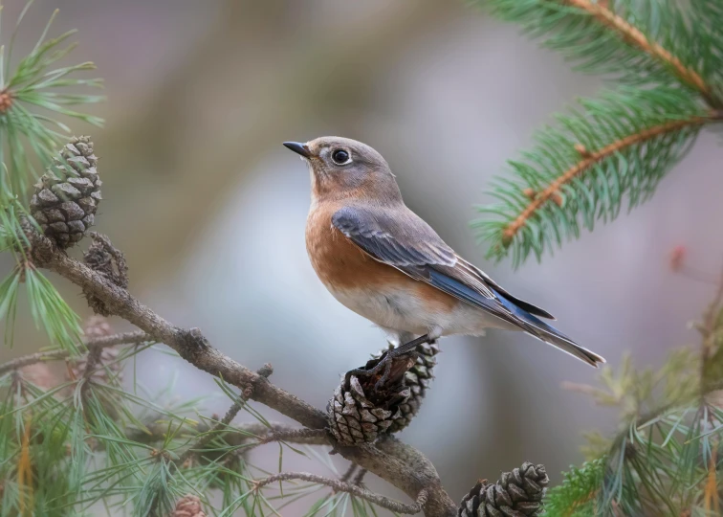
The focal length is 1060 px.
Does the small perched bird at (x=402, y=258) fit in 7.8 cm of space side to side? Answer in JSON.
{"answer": true}

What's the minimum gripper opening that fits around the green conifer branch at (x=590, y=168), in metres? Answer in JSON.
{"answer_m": 0.048}

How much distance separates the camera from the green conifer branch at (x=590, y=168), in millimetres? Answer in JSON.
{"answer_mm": 457}

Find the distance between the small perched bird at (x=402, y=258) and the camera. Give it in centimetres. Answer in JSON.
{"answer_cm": 48.2}

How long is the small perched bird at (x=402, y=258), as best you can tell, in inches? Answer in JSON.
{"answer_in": 6.9}

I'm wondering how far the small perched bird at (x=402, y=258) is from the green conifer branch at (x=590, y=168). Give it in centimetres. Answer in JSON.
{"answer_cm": 9.2}

